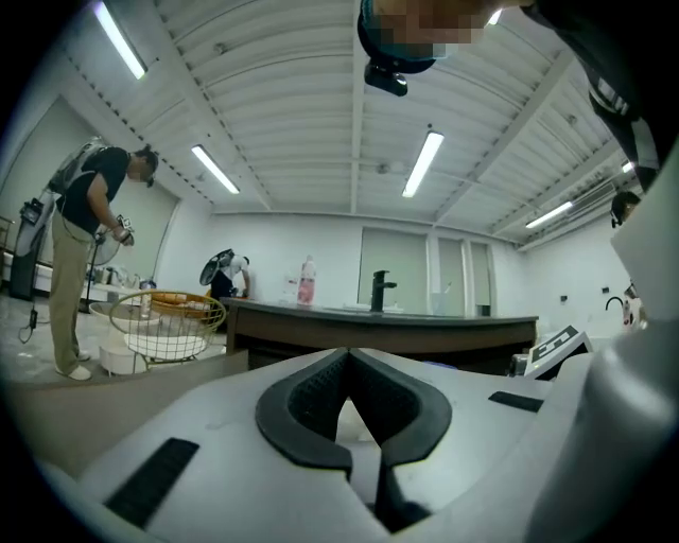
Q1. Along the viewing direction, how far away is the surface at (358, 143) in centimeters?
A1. 182

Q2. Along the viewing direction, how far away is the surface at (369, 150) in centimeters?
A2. 191

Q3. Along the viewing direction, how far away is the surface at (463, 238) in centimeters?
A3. 322

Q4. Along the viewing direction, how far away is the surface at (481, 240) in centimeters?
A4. 316

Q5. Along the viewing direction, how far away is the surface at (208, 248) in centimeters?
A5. 338

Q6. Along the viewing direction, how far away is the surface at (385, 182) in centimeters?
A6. 248

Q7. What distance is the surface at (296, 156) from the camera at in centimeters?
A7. 215

